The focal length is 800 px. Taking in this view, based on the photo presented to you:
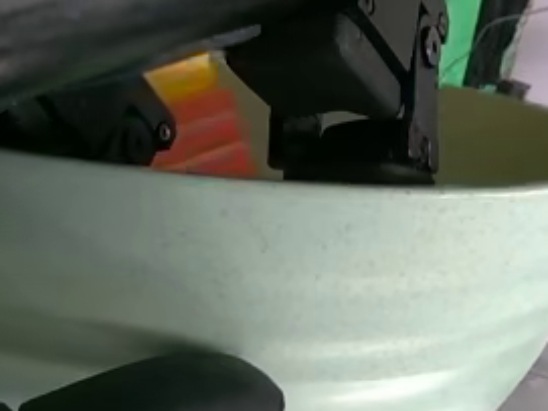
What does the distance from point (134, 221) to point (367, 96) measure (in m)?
0.038

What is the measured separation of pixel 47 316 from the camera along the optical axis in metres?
0.104

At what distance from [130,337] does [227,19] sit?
4.6 cm

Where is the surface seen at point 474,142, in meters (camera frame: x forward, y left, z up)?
(0.202, -0.052, 0.016)

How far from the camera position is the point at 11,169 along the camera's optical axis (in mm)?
95

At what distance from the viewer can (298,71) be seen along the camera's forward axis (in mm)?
110

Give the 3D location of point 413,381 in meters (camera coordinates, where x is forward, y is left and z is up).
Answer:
(0.114, -0.020, -0.026)

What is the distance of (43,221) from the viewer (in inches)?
3.83

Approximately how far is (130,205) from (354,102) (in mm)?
36

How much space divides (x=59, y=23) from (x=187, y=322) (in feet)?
0.160

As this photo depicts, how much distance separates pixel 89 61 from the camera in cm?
6.6

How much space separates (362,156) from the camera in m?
0.122

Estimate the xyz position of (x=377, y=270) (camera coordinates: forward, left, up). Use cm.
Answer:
(10.3, -1.4, -0.8)

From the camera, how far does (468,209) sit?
0.105 meters

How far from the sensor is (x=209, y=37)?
0.075 meters

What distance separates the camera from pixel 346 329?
105 millimetres

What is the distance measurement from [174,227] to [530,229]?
51mm

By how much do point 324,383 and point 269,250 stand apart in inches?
0.87
